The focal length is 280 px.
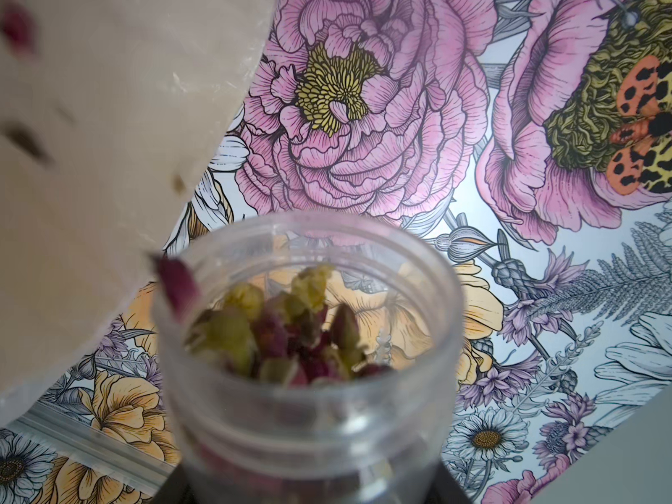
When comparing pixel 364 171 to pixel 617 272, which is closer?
pixel 364 171

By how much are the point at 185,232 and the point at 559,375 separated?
60.8cm

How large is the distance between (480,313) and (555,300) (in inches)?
3.89

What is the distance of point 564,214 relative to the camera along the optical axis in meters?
0.395

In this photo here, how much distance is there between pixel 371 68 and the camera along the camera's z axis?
343mm

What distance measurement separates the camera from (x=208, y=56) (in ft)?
0.497

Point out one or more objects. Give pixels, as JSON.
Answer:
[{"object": "dried buds", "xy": [295, 340]}, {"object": "jar", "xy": [303, 436]}]

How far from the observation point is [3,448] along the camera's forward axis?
42.3 centimetres

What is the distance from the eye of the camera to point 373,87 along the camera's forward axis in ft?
1.145

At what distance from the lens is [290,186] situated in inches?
15.04

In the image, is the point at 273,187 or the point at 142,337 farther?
the point at 142,337

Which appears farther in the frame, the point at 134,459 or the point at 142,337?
the point at 134,459

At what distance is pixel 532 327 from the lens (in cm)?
44.5

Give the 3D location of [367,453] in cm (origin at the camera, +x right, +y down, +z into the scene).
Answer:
(1.3, 8.1, 12.0)

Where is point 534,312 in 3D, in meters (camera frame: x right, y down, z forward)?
(0.282, 0.083, 0.437)

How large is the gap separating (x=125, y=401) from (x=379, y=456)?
59.2cm

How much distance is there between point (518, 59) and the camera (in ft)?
1.126

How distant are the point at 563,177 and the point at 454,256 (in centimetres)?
14.9
